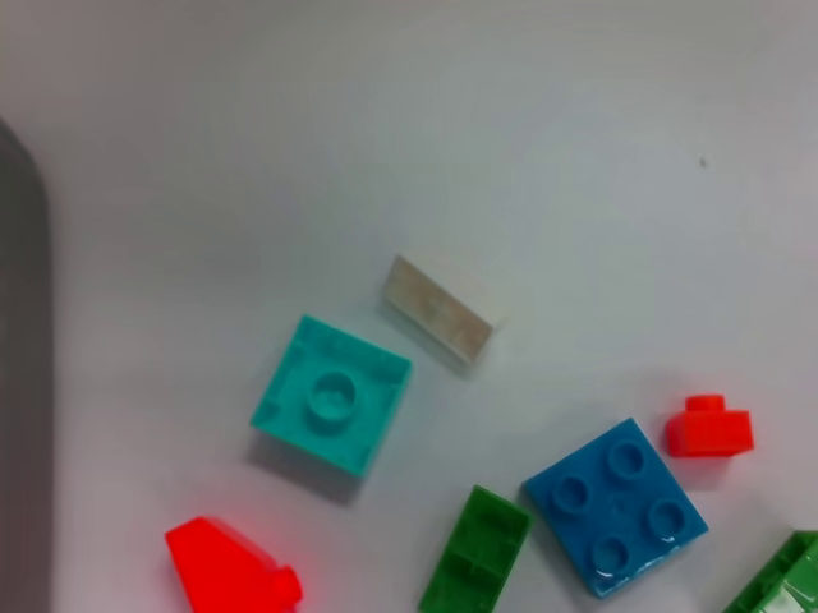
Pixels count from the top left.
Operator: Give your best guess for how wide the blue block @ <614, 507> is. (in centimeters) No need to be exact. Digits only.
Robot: 3
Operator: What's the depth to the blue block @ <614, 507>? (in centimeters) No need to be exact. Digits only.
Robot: 18
